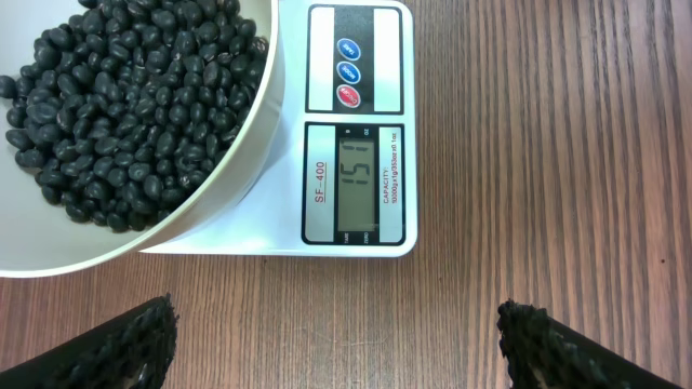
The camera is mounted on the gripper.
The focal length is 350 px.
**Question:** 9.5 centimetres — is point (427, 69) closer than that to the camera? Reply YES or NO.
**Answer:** NO

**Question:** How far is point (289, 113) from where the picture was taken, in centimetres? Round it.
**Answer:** It's roughly 20 centimetres from the lens.

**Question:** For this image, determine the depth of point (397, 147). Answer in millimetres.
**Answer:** The depth is 196 millimetres.

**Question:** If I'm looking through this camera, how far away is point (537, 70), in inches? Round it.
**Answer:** Close to 8 inches.

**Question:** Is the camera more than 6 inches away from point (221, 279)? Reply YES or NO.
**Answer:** YES

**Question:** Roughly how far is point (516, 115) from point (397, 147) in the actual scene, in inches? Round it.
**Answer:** About 3 inches apart.

